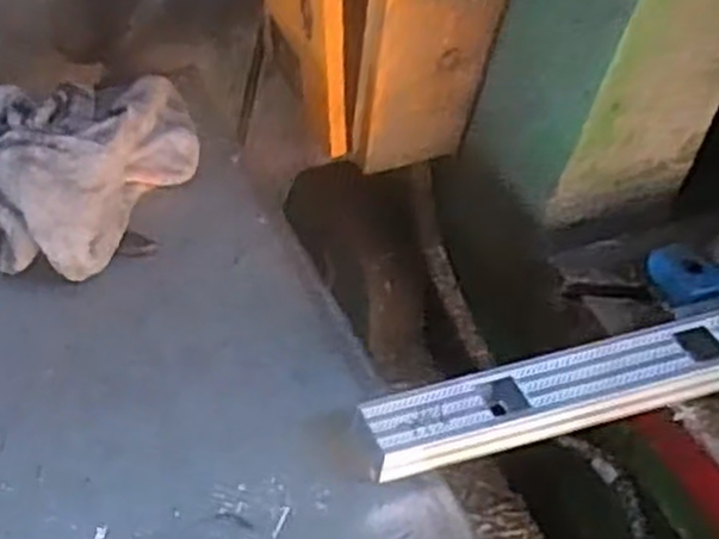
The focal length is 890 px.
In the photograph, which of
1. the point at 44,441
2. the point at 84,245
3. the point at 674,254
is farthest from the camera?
the point at 674,254

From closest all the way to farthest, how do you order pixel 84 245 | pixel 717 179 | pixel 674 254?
pixel 84 245, pixel 674 254, pixel 717 179

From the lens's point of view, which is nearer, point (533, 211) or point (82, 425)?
point (82, 425)

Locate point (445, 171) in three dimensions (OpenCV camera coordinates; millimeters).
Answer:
(71, -90, 892)

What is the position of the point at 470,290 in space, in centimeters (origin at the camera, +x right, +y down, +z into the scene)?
(9.3, 2.2, 87.0)

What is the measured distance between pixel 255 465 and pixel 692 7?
420 mm

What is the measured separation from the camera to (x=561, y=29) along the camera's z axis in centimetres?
73.6

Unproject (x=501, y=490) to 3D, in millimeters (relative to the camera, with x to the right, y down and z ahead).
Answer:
(127, 213, 891)

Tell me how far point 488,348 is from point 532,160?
179 millimetres

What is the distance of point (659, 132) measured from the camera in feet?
2.499

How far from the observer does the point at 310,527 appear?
0.545 meters

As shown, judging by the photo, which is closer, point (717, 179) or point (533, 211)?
point (533, 211)

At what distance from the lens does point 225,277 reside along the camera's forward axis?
2.183ft

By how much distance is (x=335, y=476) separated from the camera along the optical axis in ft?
1.865

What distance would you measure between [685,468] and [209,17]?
112.6 centimetres

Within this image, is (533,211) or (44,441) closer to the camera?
(44,441)

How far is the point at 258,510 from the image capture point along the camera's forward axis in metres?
0.546

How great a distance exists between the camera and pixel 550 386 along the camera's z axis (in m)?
0.586

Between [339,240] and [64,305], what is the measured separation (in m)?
0.445

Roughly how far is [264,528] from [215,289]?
7.56 inches

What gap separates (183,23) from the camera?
150.5 cm

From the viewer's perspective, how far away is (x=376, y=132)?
0.825m

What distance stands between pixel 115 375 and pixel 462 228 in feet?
1.307
